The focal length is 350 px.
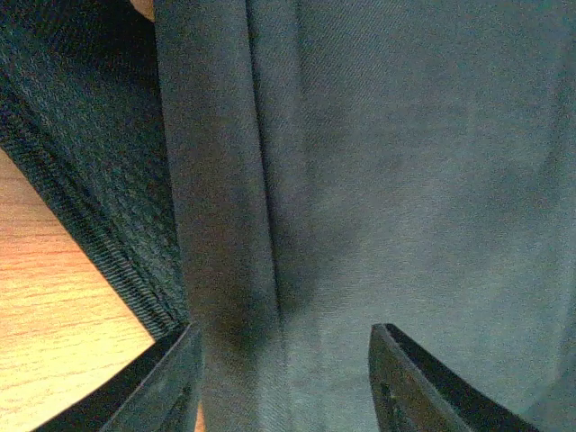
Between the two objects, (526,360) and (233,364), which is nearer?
(233,364)

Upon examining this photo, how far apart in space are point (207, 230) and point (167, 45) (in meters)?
0.062

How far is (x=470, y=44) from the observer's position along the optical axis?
167mm

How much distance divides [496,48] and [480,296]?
0.126 meters

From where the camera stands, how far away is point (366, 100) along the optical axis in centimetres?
14.4

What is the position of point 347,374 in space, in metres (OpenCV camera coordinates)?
(0.026, 0.065, 0.146)

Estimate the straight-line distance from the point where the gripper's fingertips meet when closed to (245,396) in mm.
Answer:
36

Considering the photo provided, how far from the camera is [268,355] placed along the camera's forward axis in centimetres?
12.0

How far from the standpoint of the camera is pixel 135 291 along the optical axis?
0.121m

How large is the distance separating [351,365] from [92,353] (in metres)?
0.101

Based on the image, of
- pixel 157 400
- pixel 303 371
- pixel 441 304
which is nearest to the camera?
pixel 157 400

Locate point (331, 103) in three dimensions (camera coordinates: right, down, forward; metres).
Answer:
(0.018, -0.044, 0.137)

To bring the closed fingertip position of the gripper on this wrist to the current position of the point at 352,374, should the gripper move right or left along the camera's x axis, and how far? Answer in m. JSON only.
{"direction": "right", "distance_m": 0.028}

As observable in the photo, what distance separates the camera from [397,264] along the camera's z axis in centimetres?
15.5

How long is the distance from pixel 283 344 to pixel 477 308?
0.111 meters

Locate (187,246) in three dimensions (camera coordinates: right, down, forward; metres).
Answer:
(-0.032, 0.009, 0.118)

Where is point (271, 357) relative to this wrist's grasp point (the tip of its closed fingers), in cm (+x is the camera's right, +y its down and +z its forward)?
(-0.5, 1.4, 2.6)

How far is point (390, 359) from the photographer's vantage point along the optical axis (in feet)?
0.255

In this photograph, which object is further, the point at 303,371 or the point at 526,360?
the point at 526,360

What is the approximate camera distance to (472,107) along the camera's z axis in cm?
17.3

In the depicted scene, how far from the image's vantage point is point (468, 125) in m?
0.173

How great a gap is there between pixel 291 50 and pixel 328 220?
0.212ft

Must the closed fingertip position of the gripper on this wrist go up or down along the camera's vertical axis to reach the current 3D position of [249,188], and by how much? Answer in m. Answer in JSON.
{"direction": "up", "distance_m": 0.044}

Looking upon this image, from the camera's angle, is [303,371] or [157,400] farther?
[303,371]

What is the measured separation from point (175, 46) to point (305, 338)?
11.2cm

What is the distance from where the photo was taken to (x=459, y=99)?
0.553 feet

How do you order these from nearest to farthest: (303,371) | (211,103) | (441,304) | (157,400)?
(157,400) < (211,103) < (303,371) < (441,304)
